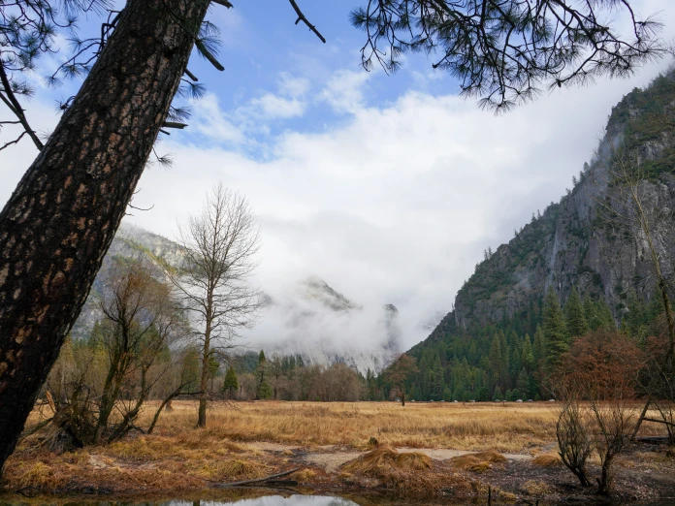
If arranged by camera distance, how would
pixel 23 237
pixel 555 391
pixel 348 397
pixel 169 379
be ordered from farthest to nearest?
pixel 348 397
pixel 169 379
pixel 555 391
pixel 23 237

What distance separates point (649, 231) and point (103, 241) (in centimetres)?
1624

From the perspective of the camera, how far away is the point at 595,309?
224 ft

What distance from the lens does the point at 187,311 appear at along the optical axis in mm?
17537

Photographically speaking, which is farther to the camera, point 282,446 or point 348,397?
point 348,397

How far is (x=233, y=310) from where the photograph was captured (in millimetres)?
17658

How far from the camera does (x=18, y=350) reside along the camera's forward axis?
1.61m

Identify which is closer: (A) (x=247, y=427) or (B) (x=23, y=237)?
(B) (x=23, y=237)

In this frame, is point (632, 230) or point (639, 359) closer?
point (632, 230)

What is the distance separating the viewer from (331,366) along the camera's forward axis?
7568cm

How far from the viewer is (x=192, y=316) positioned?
18.6 metres

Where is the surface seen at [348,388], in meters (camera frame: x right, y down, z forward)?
(1.95, 23.20, 71.22)

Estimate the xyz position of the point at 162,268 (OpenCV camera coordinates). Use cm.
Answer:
(-768, 71, 1848)

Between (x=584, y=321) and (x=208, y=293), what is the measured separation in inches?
2170

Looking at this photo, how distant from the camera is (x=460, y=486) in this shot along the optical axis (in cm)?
965

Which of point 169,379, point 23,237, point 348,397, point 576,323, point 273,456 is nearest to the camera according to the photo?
point 23,237

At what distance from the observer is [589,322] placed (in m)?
60.7

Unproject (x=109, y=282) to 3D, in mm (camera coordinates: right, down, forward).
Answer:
(-7121, 926, 13176)

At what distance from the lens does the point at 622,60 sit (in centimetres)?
442

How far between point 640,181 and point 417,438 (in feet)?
40.4

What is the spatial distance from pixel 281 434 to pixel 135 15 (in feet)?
54.2

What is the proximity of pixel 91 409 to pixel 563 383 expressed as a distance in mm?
13390

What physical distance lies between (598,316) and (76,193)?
72.7 meters
